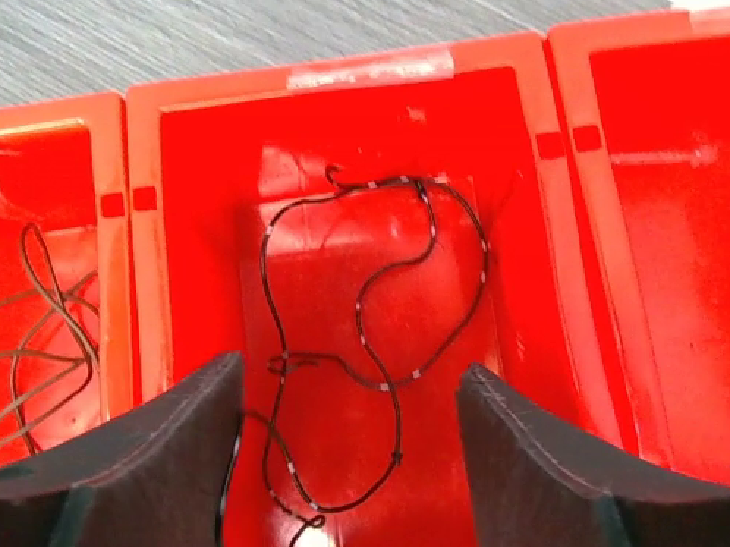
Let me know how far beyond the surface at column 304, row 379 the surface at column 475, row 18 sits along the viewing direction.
3.3 cm
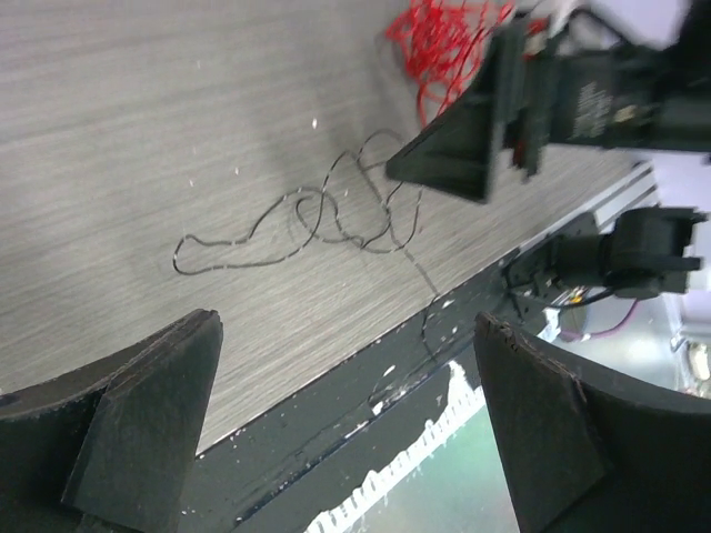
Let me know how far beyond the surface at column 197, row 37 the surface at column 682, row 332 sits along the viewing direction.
42.2 cm
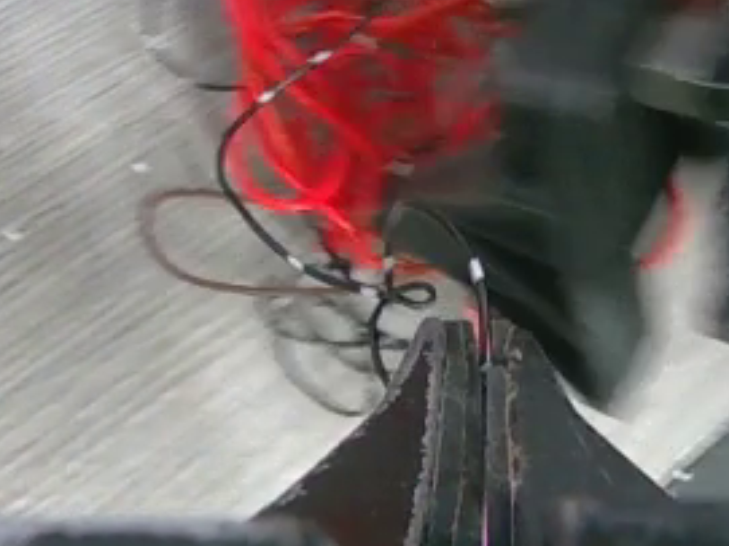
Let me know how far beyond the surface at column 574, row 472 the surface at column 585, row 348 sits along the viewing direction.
11.2 cm
